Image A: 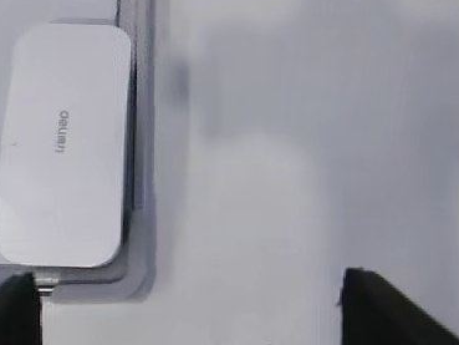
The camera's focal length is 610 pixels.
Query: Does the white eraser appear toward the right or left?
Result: Left.
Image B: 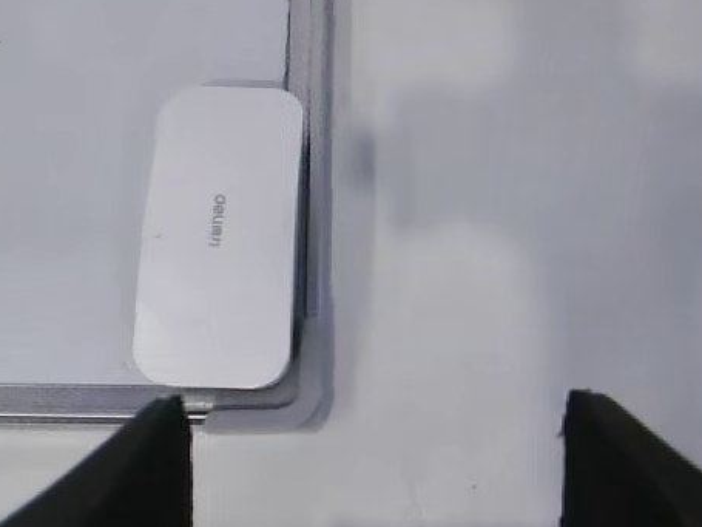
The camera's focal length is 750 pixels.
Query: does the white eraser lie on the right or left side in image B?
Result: Left.
